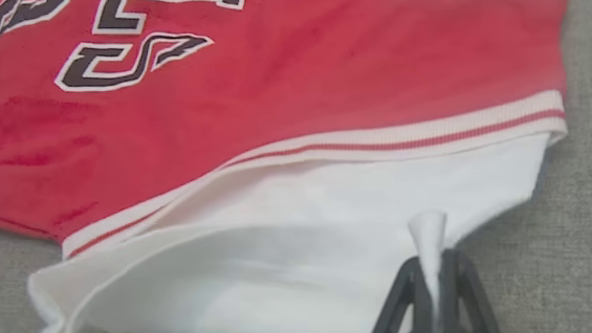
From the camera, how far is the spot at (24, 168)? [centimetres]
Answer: 21.4
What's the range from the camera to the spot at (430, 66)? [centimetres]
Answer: 16.7
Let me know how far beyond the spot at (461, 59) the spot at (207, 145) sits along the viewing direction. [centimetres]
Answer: 2.8
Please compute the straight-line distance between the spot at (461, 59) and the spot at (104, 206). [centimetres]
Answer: 12.7
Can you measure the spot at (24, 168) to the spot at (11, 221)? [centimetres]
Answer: 2.0
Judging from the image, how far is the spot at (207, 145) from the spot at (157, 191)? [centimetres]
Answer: 2.2
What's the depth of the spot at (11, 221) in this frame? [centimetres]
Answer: 20.8
